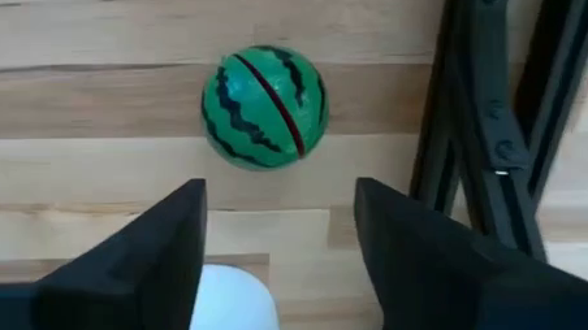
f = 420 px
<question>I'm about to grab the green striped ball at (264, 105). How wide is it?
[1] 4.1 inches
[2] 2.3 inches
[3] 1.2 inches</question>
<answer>2</answer>
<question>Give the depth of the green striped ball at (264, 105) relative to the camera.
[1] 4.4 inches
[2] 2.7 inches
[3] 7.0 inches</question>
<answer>3</answer>
